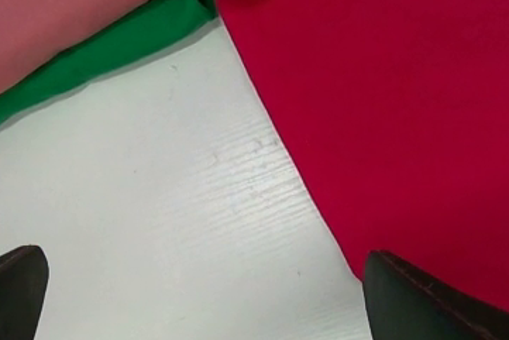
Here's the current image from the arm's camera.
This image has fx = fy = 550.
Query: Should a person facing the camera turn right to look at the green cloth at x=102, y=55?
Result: yes
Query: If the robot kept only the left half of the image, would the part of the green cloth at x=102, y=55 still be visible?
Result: yes
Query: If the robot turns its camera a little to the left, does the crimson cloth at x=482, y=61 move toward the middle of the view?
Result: no
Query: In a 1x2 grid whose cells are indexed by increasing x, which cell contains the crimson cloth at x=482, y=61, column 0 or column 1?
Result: column 1
